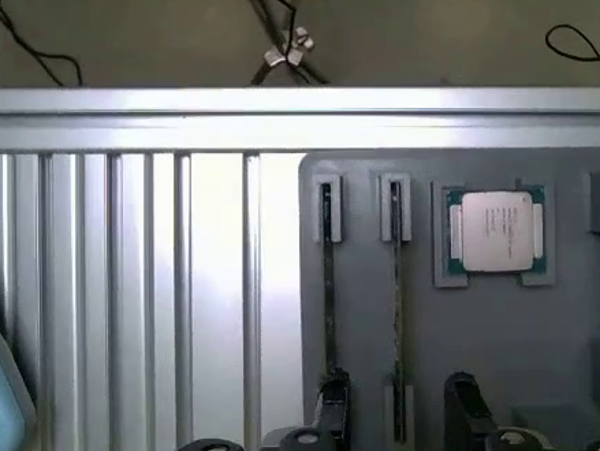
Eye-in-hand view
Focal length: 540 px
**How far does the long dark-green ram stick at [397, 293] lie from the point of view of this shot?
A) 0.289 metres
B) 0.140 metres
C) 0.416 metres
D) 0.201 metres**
A)

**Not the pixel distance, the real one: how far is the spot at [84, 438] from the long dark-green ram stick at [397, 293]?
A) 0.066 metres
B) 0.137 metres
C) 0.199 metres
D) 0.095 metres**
C)

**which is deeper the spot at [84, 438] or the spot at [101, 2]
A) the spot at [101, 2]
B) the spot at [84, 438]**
A)

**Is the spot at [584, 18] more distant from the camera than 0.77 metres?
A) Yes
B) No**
A)

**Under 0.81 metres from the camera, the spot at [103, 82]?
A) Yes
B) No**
B)

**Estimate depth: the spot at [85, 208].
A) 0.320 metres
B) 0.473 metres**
A)

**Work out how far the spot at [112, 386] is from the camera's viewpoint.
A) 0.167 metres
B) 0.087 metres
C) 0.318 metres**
C)

